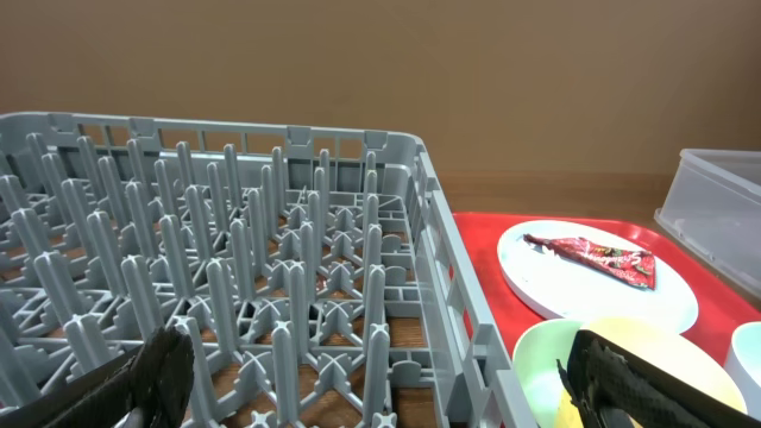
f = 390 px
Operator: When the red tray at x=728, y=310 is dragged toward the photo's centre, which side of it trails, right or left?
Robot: Right
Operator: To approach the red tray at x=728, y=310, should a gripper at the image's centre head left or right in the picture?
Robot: Right
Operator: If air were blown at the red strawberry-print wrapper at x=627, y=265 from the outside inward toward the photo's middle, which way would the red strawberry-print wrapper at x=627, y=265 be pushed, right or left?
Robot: Left
